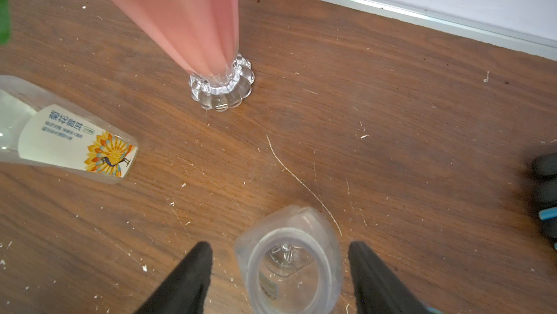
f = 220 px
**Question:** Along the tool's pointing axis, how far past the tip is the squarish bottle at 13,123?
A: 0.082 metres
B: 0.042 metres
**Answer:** A: 0.082 metres

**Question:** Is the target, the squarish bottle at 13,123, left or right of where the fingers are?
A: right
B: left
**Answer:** B: left

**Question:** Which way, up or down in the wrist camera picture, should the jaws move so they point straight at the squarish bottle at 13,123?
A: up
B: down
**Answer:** A: up

